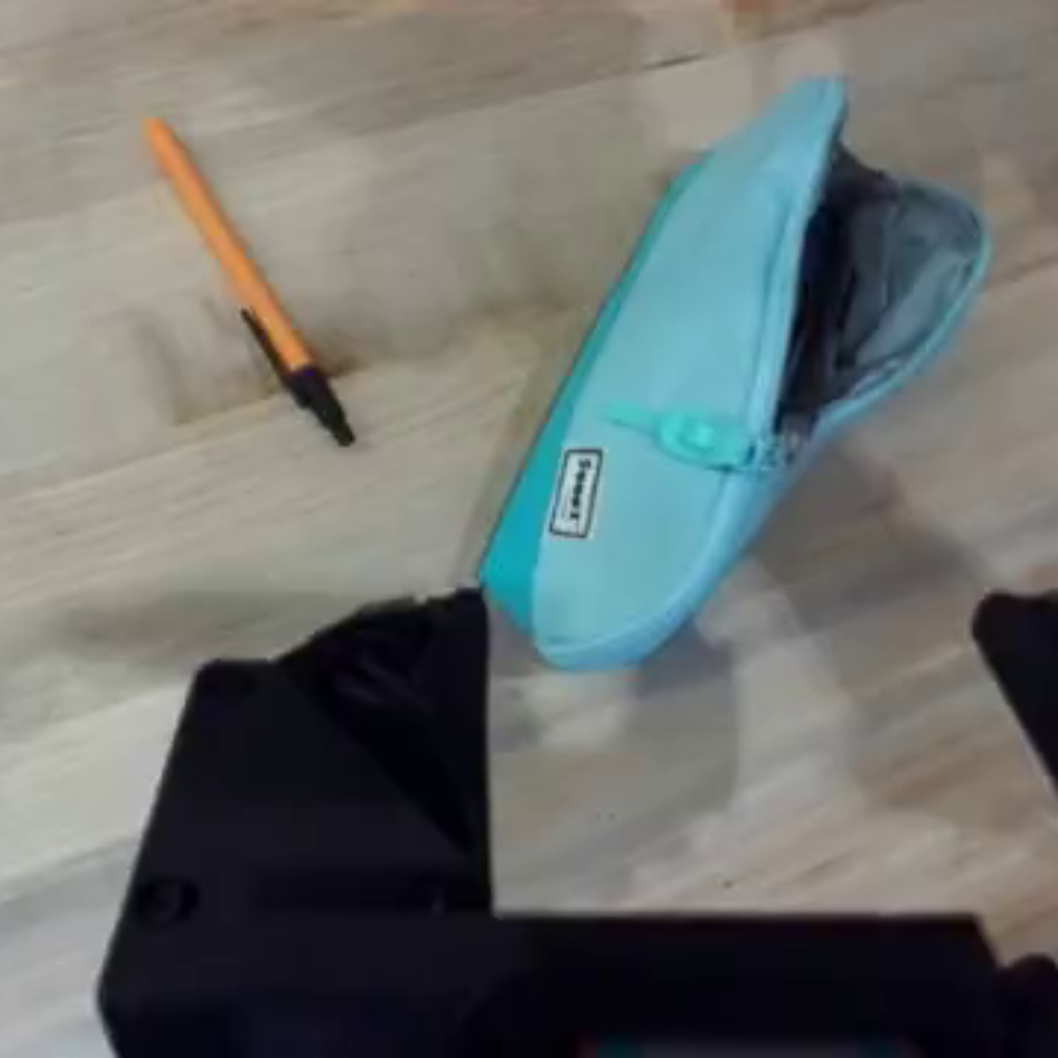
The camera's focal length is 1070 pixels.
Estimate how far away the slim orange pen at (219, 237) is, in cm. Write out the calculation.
Actual size ≈ 14.3 cm
Edge pixels: (150, 122), (344, 444)
Size in pixels = √((344 − 150)² + (444 − 122)²) = 376 px
Depth = focal length × actual size / size in pixels = 1070 × 14.3 / 376 = 40.7 cm
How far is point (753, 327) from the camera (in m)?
0.353
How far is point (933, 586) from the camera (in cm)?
45.9
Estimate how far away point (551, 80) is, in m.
0.450
